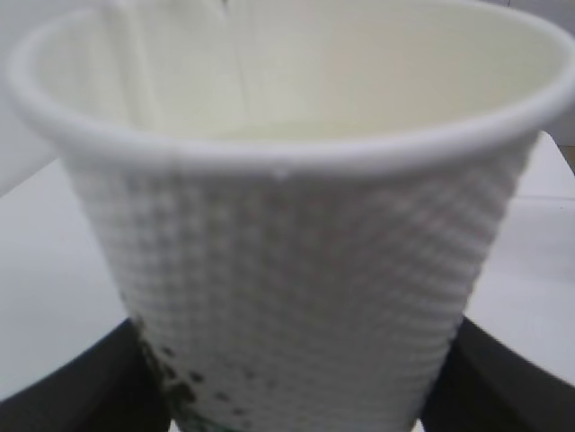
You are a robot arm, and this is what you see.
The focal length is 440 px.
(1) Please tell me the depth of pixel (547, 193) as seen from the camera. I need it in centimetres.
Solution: Close to 41.5 cm.
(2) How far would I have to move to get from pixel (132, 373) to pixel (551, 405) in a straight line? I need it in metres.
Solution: approx 0.063 m
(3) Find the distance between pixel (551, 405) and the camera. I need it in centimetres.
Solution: It's roughly 6.0 cm from the lens.
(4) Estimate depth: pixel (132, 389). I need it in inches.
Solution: It's roughly 2.9 in from the lens.
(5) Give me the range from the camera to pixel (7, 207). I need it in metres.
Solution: Around 0.450 m.
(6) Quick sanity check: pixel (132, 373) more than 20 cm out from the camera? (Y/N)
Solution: N.
